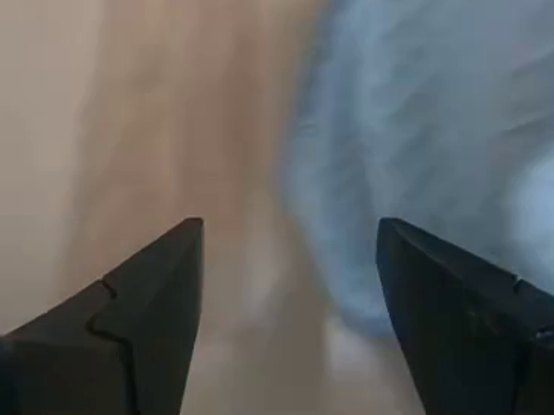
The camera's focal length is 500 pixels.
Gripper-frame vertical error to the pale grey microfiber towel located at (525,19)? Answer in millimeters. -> up by 41 mm
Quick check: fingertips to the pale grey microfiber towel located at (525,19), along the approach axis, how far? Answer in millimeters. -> about 52 mm
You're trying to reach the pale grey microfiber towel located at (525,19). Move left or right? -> right
